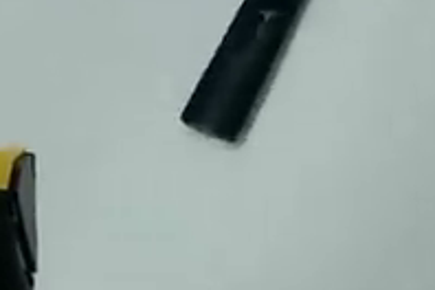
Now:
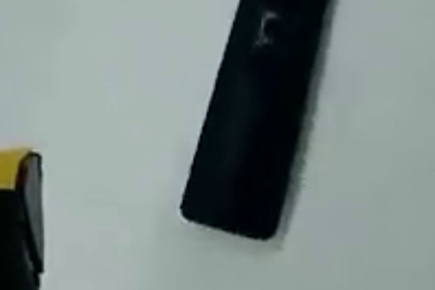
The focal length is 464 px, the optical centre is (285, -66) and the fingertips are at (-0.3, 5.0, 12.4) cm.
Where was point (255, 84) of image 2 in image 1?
[244, 53]
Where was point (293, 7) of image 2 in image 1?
[284, 10]
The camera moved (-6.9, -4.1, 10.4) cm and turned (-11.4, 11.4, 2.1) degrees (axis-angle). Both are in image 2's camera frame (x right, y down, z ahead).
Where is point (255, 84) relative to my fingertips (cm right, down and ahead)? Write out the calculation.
In image 1: (244, 53)
Lens distortion: small
Without the rotation = (244, 53) rotated by (11.4, -11.4, -2.1) degrees = (153, -36)
Parallax in y = -36 − 84 = -120 px
Pixels from centre = -36 − (-66) = 30 px
Depth = (focal length × move down − pixels from centre × move ahead) ÷ parallax = (464 × (-4.1) − 30 × 10.4) ÷ (-120) = (-1902.4 − 312) ÷ (-120) = -2214.4 ÷ (-120) = 18.5 cm
Right of the camera ≈ -1.2 cm
Down from the camera ≈ 6.2 cm
Offset = (right, down, depth) − fingertips = (-1.2, 6.2, 18.5) − (-0.3, 5.0, 12.4) = (-0.9, 1.2, 6.1) cm
Between the fingers? no
